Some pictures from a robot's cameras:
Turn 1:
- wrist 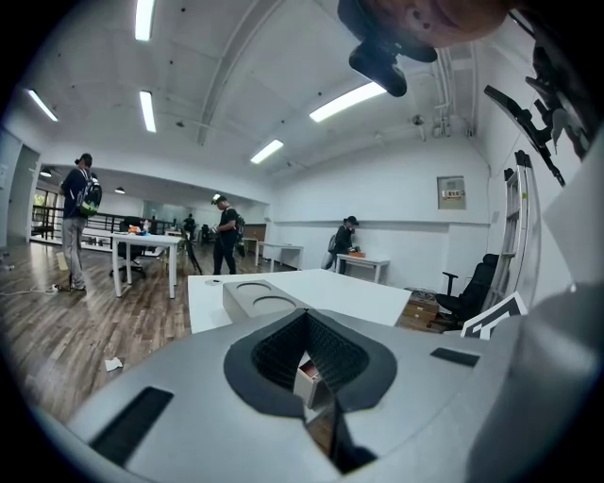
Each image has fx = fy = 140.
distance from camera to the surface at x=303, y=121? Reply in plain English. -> The estimated depth of the surface at x=303, y=121 from the camera is 2.41 m.
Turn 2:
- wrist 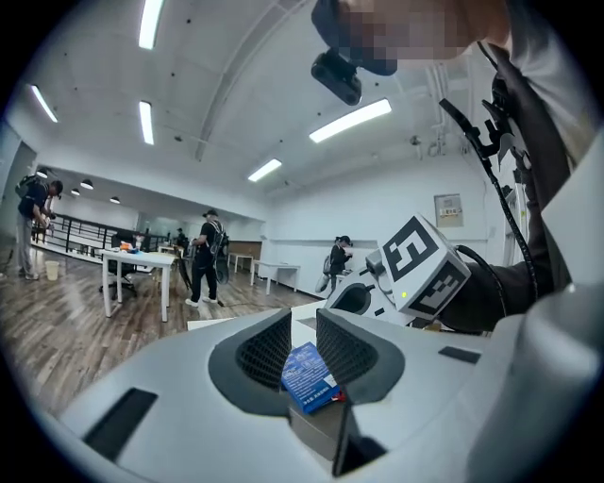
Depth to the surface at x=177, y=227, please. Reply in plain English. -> The photo places the surface at x=177, y=227 at a depth of 4.13 m.
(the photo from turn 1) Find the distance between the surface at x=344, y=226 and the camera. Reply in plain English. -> The z-distance from the camera to the surface at x=344, y=226 is 2.73 m.
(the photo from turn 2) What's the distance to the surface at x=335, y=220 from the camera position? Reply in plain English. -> As far as I can tell, the surface at x=335, y=220 is 3.19 m from the camera.
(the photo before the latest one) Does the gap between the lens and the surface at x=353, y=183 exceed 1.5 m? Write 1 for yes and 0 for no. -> 1
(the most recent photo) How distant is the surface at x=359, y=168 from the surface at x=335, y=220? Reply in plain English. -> distance from the surface at x=335, y=220 to the surface at x=359, y=168 is roughly 1.31 m
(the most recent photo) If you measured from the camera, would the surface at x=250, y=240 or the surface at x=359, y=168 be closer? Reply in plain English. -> Comparing the surface at x=250, y=240 with the surface at x=359, y=168, the nearer to the camera is the surface at x=359, y=168.
